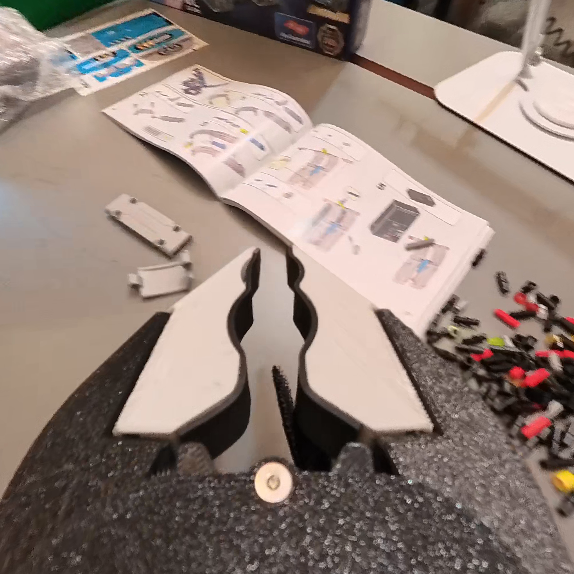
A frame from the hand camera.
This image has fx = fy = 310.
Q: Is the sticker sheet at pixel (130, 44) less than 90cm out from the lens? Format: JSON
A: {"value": true}
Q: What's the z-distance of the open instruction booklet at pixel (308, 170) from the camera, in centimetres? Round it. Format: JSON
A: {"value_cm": 26}
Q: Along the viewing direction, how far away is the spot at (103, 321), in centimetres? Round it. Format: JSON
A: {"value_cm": 21}
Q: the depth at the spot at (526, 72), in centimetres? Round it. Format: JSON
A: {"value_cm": 35}
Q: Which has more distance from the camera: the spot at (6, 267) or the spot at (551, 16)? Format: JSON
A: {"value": "spot at (551, 16)"}
